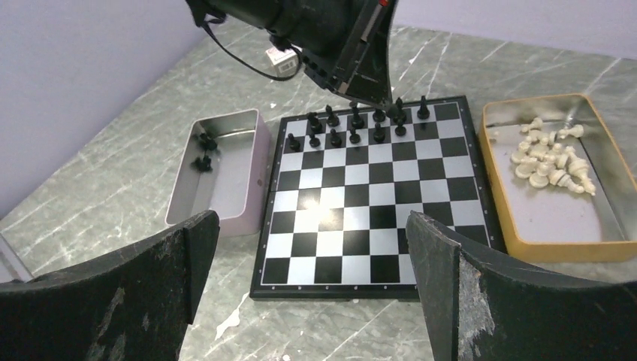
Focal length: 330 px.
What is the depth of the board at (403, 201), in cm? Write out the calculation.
True size ≈ 27.8 cm
Endpoints: (264, 217), (489, 192)
Apparent size = sqrt((489 - 264)^2 + (217 - 192)^2) = 226 px
Depth = focal length * true size / apparent size = 330 * 27.8 / 226 = 40.6 cm
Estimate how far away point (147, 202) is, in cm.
51.8
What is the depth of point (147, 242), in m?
0.103
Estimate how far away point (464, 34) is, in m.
0.566
